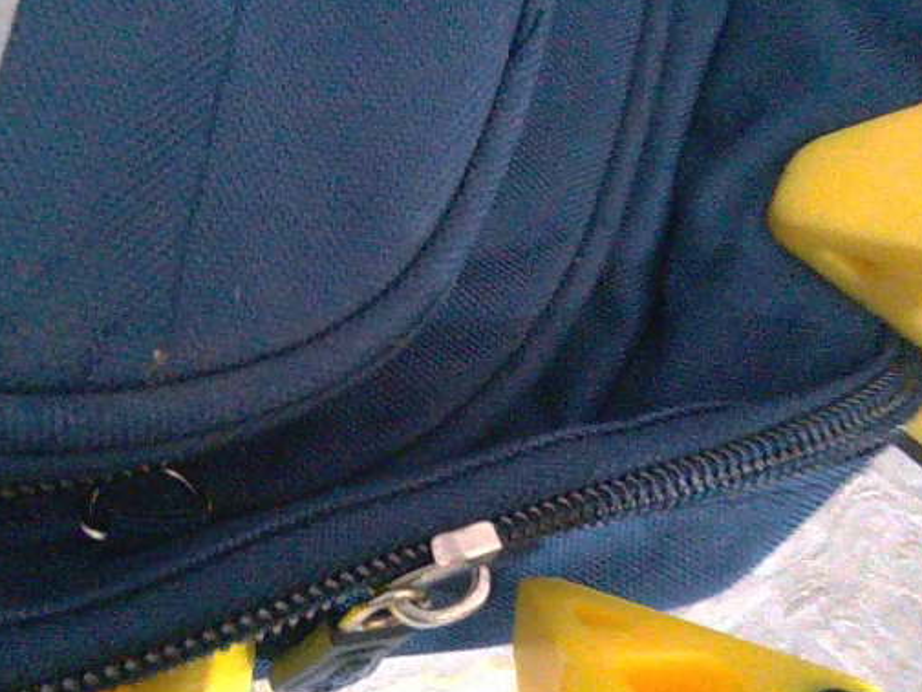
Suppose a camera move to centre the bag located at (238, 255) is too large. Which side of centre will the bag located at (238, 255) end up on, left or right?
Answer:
right
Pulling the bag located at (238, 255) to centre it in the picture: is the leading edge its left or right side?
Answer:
right
